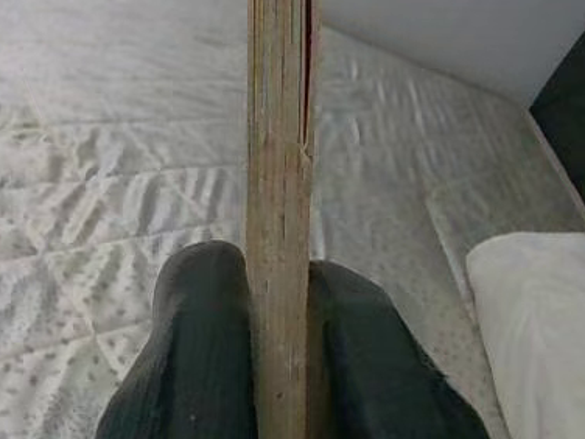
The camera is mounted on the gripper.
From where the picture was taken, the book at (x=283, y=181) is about 9cm away.
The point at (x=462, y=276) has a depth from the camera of 81cm.
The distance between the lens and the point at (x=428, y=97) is 121cm.
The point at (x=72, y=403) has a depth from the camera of 44cm.
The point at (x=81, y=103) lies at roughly 74cm from the camera.
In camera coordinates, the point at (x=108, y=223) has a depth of 60cm.
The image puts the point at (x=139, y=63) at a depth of 86cm.
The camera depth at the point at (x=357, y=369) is 7cm.
